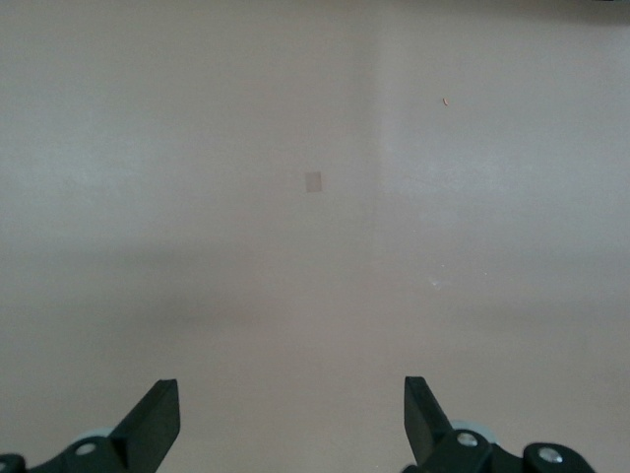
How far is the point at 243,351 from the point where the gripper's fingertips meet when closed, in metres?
0.460

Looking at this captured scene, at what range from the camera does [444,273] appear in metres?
0.594

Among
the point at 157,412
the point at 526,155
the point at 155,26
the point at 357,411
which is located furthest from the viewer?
the point at 357,411

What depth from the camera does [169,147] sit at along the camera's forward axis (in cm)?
55.9

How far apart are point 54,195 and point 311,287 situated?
406mm

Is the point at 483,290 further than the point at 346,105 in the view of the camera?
Yes

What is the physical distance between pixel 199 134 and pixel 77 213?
21.8 centimetres

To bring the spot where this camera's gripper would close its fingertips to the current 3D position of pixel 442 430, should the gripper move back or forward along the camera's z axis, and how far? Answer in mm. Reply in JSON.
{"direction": "back", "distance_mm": 51}

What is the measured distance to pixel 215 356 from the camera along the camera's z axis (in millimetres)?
597

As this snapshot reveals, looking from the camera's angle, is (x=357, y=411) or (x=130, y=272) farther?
(x=357, y=411)

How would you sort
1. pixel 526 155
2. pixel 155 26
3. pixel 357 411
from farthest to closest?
pixel 357 411
pixel 526 155
pixel 155 26

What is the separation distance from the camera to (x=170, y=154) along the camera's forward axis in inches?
22.04

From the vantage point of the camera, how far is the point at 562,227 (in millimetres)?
591

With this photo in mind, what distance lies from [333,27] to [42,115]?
1.440 ft

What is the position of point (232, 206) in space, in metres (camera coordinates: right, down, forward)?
(-0.128, -0.051, 0.572)

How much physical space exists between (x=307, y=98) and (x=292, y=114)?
0.106 feet

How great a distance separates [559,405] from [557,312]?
158 mm

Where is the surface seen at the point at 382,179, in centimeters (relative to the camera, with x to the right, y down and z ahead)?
(9.7, -9.2, 57.4)

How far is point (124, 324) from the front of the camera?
0.586 metres

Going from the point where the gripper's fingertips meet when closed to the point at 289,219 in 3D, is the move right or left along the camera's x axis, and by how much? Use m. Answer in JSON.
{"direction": "left", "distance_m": 0.032}

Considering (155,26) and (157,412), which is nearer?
(157,412)

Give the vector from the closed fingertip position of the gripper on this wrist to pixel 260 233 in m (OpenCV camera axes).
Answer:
(-0.077, -0.074, 0.413)

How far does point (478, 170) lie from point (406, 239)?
152 millimetres

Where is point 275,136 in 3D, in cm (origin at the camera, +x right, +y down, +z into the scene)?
(-6.3, -15.4, 56.2)

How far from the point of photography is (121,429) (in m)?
0.115

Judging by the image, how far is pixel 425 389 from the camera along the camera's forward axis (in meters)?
0.137

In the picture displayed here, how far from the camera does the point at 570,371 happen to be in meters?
0.617
